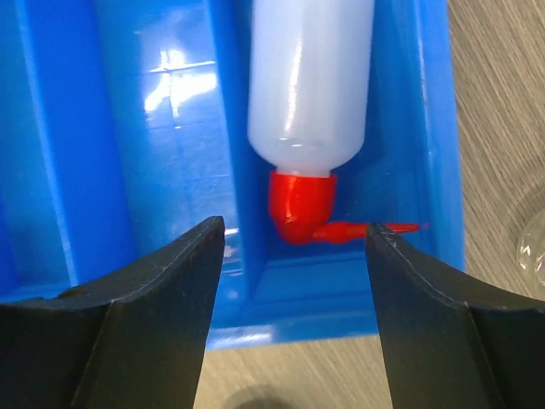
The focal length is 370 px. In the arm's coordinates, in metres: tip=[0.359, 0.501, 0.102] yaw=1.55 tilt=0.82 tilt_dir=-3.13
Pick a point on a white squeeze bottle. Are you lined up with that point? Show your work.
White squeeze bottle: pixel (313, 7)
Where the gripper would land if lowered vertically: (296, 218)
Error right in the image ~ 0.008 m
Error up in the image ~ 0.094 m
Image right, in the arm's axes = (cos(yaw), sin(yaw)) = (cos(1.55), sin(1.55)) = (0.021, 1.000)
Image up, in the arm's axes = (-sin(yaw), cos(yaw)) = (-1.000, 0.021)
Move = error right * image right + error up * image up = 0.008 * (0.021, 1.000) + 0.094 * (-1.000, 0.021) = (-0.094, 0.010) m
Target = tip + move = (0.359, 0.501) + (-0.094, 0.010) = (0.265, 0.511) m
Length of the move = sqrt((-0.094)**2 + 0.010**2) = 0.095 m
Lined up (within 0.02 m)? 0.095 >= 0.02, so no
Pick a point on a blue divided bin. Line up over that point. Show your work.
Blue divided bin: pixel (125, 147)
Where the gripper would land if lowered vertically: (296, 218)
Error right in the image ~ -0.107 m
Error up in the image ~ 0.036 m
Image right, in the arm's axes = (cos(yaw), sin(yaw)) = (cos(1.55), sin(1.55)) = (0.021, 1.000)
Image up, in the arm's axes = (-sin(yaw), cos(yaw)) = (-1.000, 0.021)
Move = error right * image right + error up * image up = -0.107 * (0.021, 1.000) + 0.036 * (-1.000, 0.021) = (-0.038, -0.106) m
Target = tip + move = (0.359, 0.501) + (-0.038, -0.106) = (0.321, 0.395) m
Length of the move = sqrt((-0.038)**2 + (-0.106)**2) = 0.113 m
Lined up before the move (within 0.02 m)? 0.113 >= 0.02, so no
